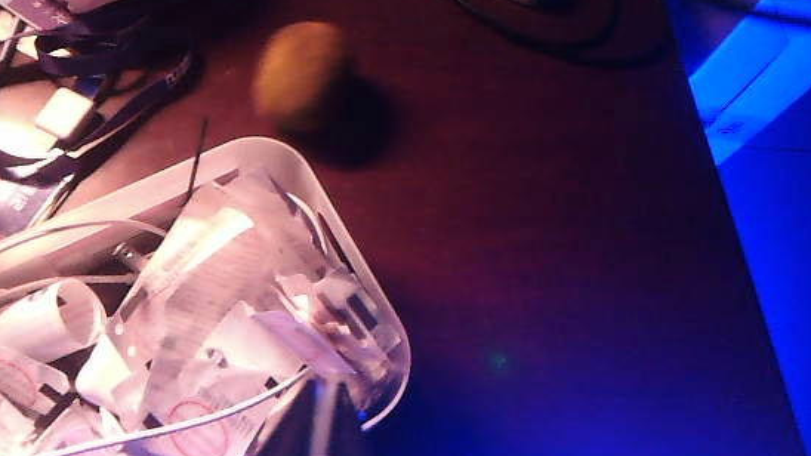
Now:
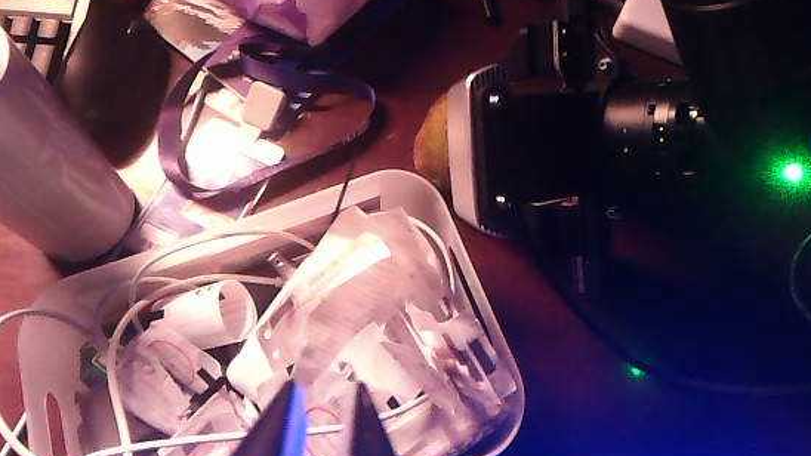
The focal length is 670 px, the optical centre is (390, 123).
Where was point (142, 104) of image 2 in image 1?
out of view
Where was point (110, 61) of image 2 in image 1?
out of view
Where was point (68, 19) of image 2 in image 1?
out of view
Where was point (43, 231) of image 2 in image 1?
out of view
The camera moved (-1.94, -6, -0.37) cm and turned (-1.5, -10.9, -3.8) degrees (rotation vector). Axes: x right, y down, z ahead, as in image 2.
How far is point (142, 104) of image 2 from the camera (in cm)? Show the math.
In image 1: out of view, so can't triangulate
Depth ≈ 47.4 cm
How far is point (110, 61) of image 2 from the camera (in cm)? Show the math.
In image 1: out of view, so can't triangulate
Depth ≈ 45.2 cm
